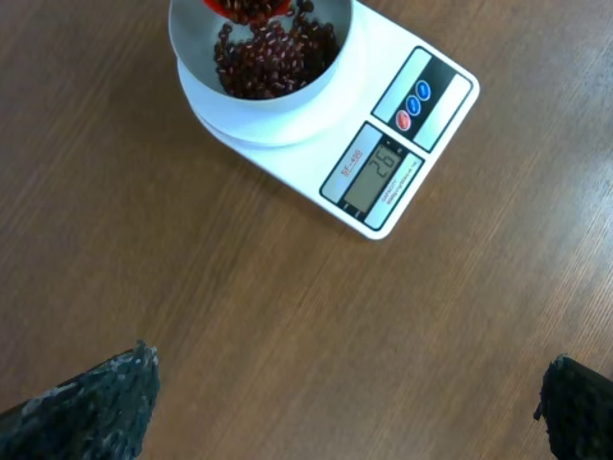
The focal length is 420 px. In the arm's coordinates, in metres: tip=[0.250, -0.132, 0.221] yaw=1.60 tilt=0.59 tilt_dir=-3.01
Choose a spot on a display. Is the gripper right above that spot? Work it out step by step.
Display: pixel (383, 161)
Spot straight below the gripper: (374, 311)
Offset right in the picture ≈ 0.007 m
Offset up in the picture ≈ 0.115 m
Picture right, in the arm's axes = (cos(yaw), sin(yaw)) = (cos(1.60), sin(1.60)) = (-0.029, 1.000)
Picture up, in the arm's axes = (-sin(yaw), cos(yaw)) = (-1.000, -0.029)
Move = offset right × picture right + offset up × picture up = 0.007 × (-0.029, 1.000) + 0.115 × (-1.000, -0.029) = (-0.115, 0.004) m
New position = tip + move = (0.250, -0.132) + (-0.115, 0.004) = (0.135, -0.128) m
Distance to move = √((-0.115)² + 0.004²) = 0.115 m
Lined up (within 0.02 m)? 0.115 ≥ 0.02, so no
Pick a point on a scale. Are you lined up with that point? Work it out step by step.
Scale: pixel (351, 147)
Spot straight below the gripper: (374, 311)
Offset right in the picture ≈ -0.017 m
Offset up in the picture ≈ 0.125 m
Picture right, in the arm's axes = (cos(yaw), sin(yaw)) = (cos(1.60), sin(1.60)) = (-0.029, 1.000)
Picture up, in the arm's axes = (-sin(yaw), cos(yaw)) = (-1.000, -0.029)
Move = offset right × picture right + offset up × picture up = -0.017 × (-0.029, 1.000) + 0.125 × (-1.000, -0.029) = (-0.125, -0.021) m
New position = tip + move = (0.250, -0.132) + (-0.125, -0.021) = (0.125, -0.153) m
Distance to move = √((-0.125)² + (-0.021)²) = 0.127 m
Lined up (within 0.02 m)? 0.127 ≥ 0.02, so no
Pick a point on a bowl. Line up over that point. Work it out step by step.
Bowl: pixel (196, 23)
Spot straight below the gripper: (374, 311)
Offset right in the picture ≈ -0.123 m
Offset up in the picture ≈ 0.199 m
Picture right, in the arm's axes = (cos(yaw), sin(yaw)) = (cos(1.60), sin(1.60)) = (-0.029, 1.000)
Picture up, in the arm's axes = (-sin(yaw), cos(yaw)) = (-1.000, -0.029)
Move = offset right × picture right + offset up × picture up = -0.123 × (-0.029, 1.000) + 0.199 × (-1.000, -0.029) = (-0.195, -0.129) m
New position = tip + move = (0.250, -0.132) + (-0.195, -0.129) = (0.055, -0.261) m
Distance to move = √((-0.195)² + (-0.129)²) = 0.234 m
Lined up to begin with (within 0.02 m)? 0.234 ≥ 0.02, so no
